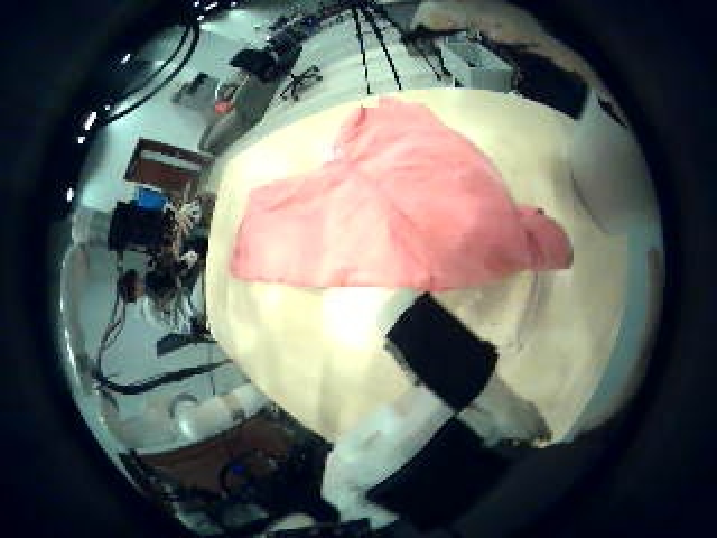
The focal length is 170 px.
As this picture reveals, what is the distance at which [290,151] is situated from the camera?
34.9cm

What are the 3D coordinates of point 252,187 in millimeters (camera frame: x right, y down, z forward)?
(-294, -225, 419)

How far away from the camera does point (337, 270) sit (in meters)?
0.246

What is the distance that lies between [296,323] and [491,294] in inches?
12.91

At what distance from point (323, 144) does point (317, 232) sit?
194 millimetres

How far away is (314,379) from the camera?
11.53 inches

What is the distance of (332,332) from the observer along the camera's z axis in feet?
0.901

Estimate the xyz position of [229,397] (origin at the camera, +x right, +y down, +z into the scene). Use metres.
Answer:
(-0.354, 0.384, 0.326)

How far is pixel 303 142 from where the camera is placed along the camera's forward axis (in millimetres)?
328

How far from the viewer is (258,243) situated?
36.1 cm

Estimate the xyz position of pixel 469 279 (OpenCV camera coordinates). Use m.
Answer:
(0.127, 0.016, 0.161)

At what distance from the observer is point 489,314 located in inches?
6.63

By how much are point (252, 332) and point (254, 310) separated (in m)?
0.071

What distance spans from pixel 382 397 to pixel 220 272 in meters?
0.613

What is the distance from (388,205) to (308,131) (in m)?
0.308

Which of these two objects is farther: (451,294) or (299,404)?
(299,404)

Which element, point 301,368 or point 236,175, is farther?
point 236,175

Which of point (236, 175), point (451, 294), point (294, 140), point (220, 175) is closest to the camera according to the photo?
point (451, 294)

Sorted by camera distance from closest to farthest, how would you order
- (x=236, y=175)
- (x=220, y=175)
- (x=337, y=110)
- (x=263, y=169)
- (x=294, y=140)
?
(x=337, y=110)
(x=294, y=140)
(x=263, y=169)
(x=236, y=175)
(x=220, y=175)

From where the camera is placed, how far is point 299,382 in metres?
0.314

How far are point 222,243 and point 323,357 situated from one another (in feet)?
1.701

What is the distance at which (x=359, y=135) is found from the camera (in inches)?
8.29
